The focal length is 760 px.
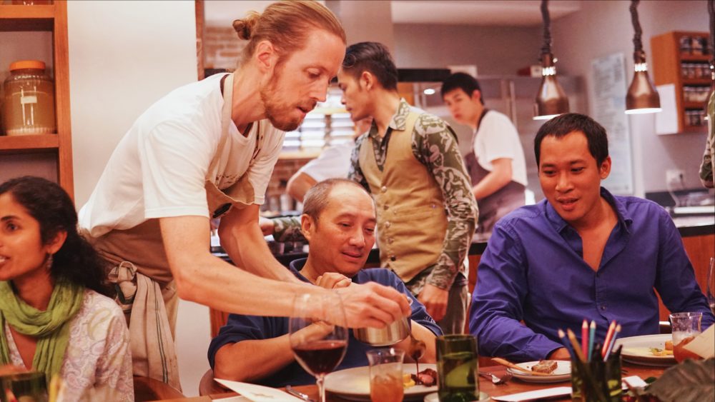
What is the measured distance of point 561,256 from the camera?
2.17 metres

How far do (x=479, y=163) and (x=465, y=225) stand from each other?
2421mm

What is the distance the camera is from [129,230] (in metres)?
2.04

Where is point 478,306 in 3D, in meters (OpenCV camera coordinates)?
(0.34, 0.29, 2.12)

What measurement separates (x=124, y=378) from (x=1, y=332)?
0.33 metres

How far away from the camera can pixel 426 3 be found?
759cm

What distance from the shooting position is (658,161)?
7727 millimetres

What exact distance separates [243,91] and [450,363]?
0.88 metres

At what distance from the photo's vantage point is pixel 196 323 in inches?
109

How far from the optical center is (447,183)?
277 centimetres

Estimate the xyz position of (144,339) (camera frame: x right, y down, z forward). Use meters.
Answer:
(-0.58, 0.38, 2.10)

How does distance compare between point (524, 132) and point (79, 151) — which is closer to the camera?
point (79, 151)

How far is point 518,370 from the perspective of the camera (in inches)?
60.1

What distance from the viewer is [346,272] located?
211cm

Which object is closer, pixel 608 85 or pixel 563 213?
pixel 563 213

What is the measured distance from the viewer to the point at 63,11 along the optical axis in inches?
102

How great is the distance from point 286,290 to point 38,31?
1.83 m

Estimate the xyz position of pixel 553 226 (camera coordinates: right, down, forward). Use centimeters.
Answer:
(57, 7, 221)

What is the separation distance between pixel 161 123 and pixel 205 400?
583 mm

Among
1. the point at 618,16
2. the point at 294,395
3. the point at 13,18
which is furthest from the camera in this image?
the point at 618,16

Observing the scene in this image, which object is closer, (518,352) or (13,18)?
(518,352)

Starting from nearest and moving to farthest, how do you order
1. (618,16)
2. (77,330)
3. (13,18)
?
(77,330)
(13,18)
(618,16)

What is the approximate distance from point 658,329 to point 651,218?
320mm
